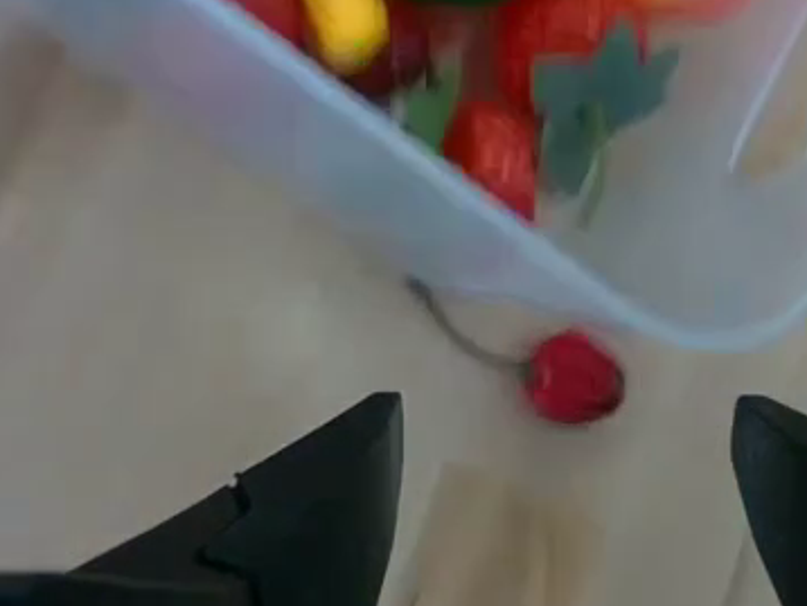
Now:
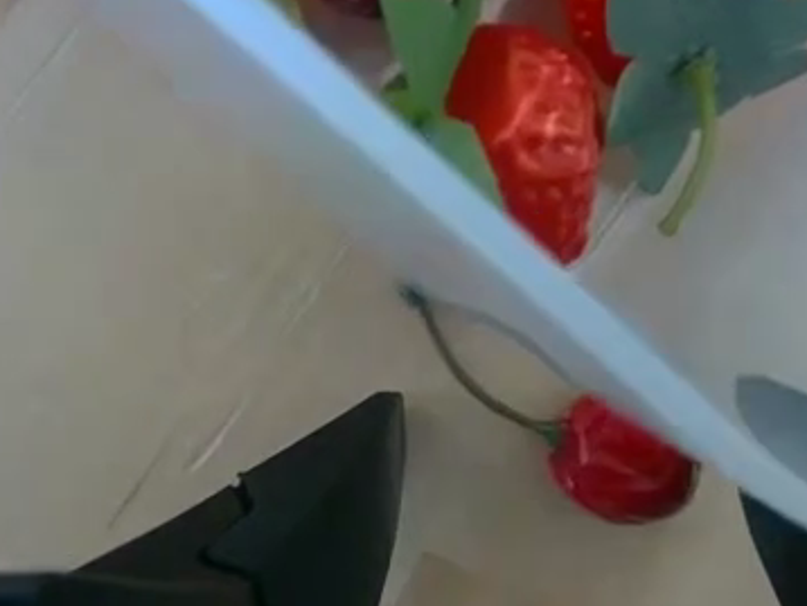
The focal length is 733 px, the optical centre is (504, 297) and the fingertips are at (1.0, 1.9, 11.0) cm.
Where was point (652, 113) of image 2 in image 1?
[567, 142]
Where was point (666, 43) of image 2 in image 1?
[570, 101]
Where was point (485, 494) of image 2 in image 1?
[480, 421]
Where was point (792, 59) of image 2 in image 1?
[649, 103]
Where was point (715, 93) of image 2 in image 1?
[605, 129]
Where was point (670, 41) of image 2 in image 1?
[573, 99]
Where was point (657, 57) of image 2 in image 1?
[566, 109]
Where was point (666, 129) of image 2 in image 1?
[576, 152]
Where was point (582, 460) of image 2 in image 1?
[546, 386]
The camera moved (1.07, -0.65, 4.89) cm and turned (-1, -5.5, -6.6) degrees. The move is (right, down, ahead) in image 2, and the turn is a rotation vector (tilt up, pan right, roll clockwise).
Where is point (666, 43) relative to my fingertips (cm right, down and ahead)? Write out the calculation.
Same point in image 1: (570, 101)
Lens distortion: small
Corrected for the turn = (570, 101) rotated by (1, 5.5, 6.6) degrees = (666, 97)
Disparity in y = 97 - 43 = 54 px
Pixels from centre = 97 - 297 = -200 px
Depth = (focal length * move down - pixels from centre * move ahead) / disparity = (733 * (-0.65) - (-200) * 4.89) / 54 = (-476.45 - (-978)) / 54 = 501.55 / 54 = 9.3 cm
Right of the camera = (x - centre x) * depth / focal length = (666 - 504) * 9.3 / 733 = 2.1 cm
Down from the camera = (y - centre y) * depth / focal length = (43 - 297) * 9.3 / 733 = -3.2 cm
Offset = (right, down, depth) - fingertips = (2.1, -3.2, 9.3) - (1.0, 1.9, 11.0) = (1.1, -5.1, -1.7) cm
Between the fingers? no
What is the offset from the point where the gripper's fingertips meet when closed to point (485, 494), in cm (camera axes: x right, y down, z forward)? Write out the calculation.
Same point in image 1: (480, 421)
Lens distortion: small
Corrected for the turn = (480, 421) rotated by (1, 5.5, 6.6) degrees = (537, 408)
Disparity in y = 408 - 494 = -86 px
Pixels from centre = 408 - 297 = 111 px
Depth = (focal length * move down - pixels from centre * move ahead) / disparity = (733 * (-0.65) - 111 * 4.89) / (-86) = (-476.45 - 542.79) / (-86) = -1019.24 / (-86) = 11.9 cm
Right of the camera = (x - centre x) * depth / focal length = (485 - 504) * 11.9 / 733 = -0.3 cm
Down from the camera = (y - centre y) * depth / focal length = (494 - 297) * 11.9 / 733 = 3.2 cm
Offset = (right, down, depth) - fingertips = (-0.3, 3.2, 11.9) - (1.0, 1.9, 11.0) = (-1.3, 1.3, 0.9) cm
Between the fingers? maybe
